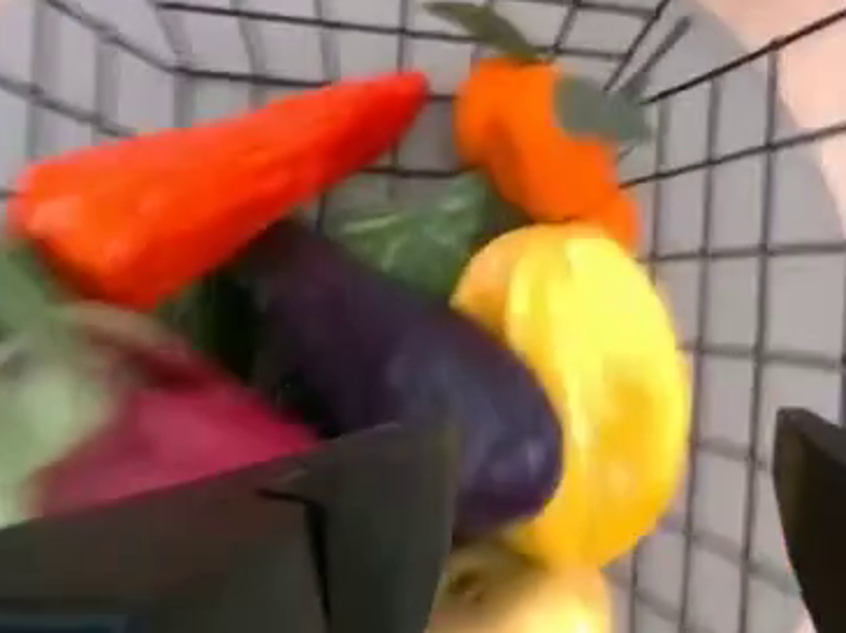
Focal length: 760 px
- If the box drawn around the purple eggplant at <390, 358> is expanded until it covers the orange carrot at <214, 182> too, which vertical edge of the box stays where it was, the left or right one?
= right
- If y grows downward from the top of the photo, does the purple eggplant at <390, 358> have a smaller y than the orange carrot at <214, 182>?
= no
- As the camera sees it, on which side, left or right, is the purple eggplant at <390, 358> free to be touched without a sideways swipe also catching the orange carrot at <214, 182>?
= right
